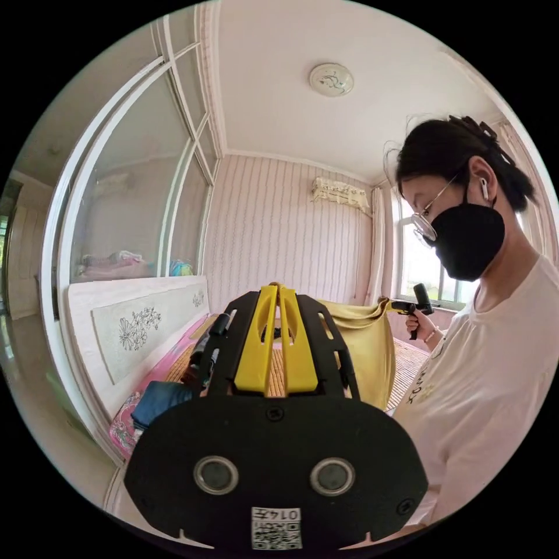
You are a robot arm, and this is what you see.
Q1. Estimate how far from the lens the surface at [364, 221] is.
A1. 2.78 meters

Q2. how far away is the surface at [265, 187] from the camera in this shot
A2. 2.29 meters

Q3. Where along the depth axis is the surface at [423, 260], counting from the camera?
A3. 2.14 meters

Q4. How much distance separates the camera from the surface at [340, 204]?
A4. 2.61 meters

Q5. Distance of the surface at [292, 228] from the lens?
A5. 2.46 meters

